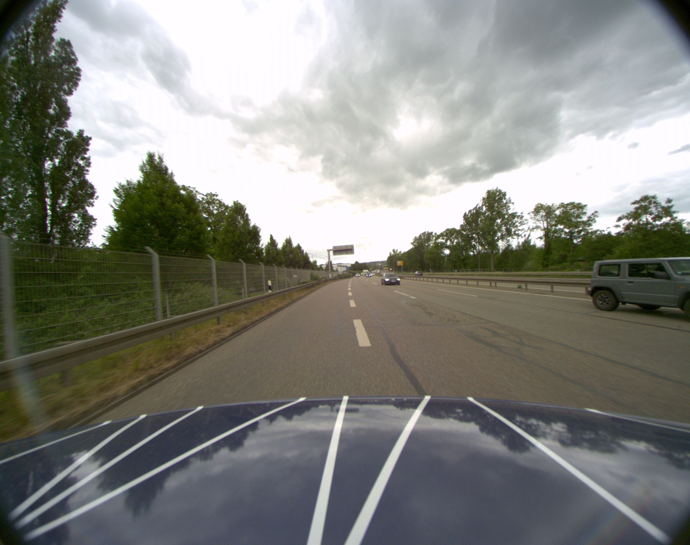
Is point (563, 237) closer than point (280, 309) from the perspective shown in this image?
No

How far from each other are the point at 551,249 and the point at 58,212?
62.1 meters

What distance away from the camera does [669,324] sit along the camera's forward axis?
6.27 metres

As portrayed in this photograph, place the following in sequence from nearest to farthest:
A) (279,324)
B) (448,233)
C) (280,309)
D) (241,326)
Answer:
(241,326) < (279,324) < (280,309) < (448,233)

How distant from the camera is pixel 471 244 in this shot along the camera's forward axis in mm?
66473

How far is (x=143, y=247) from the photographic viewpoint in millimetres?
8610

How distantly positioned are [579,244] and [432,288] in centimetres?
3318

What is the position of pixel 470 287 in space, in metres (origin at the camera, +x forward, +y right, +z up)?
(20.25, 10.40, -1.03)

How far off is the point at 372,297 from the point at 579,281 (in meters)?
9.26

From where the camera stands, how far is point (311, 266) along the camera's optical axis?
138ft

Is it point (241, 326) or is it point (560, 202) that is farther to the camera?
point (560, 202)

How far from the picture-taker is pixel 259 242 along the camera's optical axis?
1806 cm

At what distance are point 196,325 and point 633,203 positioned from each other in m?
46.5

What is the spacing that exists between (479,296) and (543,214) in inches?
1668

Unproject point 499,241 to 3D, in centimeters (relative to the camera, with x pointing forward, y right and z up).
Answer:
(5935, 3742, 821)

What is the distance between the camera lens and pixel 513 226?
5436cm

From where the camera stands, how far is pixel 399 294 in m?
16.1

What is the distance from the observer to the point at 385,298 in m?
14.2

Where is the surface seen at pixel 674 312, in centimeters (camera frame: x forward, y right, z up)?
(733, 991, -114)

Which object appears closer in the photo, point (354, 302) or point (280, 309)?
point (280, 309)

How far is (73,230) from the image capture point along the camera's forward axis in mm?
19709

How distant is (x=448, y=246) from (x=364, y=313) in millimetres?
75689

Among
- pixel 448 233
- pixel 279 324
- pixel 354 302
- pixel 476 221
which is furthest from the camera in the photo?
pixel 448 233
